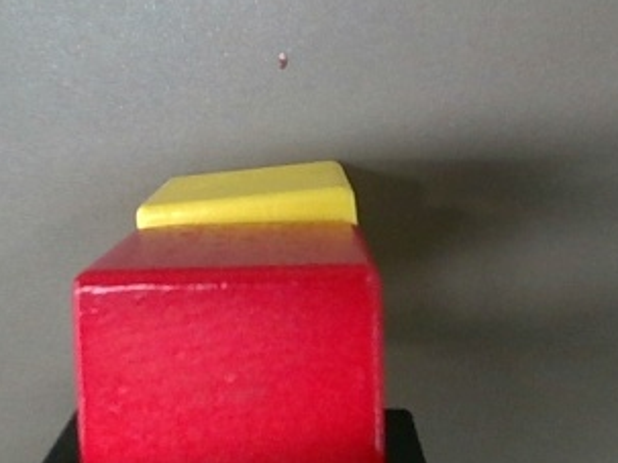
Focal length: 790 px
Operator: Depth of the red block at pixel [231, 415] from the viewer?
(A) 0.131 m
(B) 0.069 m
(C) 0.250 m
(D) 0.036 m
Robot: A
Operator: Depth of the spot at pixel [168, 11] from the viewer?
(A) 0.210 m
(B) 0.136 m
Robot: A
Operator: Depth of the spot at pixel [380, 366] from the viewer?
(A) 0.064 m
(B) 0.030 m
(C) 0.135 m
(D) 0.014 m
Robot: C
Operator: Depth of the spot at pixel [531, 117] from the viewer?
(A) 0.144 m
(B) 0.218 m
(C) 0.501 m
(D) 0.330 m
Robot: B
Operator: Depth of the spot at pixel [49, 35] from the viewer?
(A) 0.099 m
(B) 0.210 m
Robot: B
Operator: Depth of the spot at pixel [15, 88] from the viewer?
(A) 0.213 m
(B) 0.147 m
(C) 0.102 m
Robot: A
